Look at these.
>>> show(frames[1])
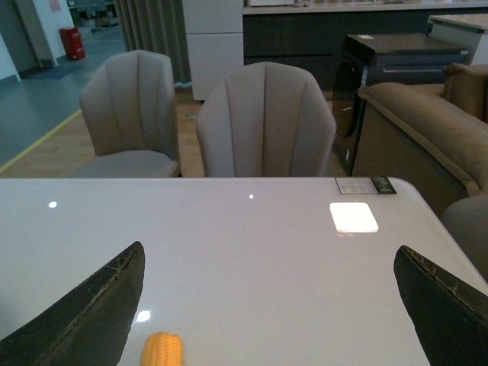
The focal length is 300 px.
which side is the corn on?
left
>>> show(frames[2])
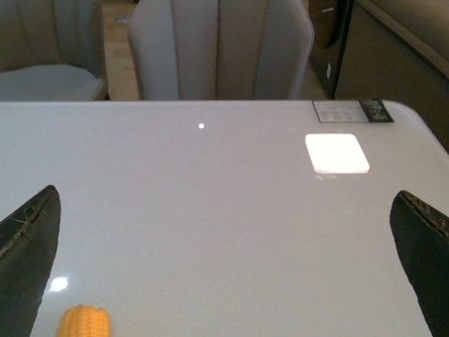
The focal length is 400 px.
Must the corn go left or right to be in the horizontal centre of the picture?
right
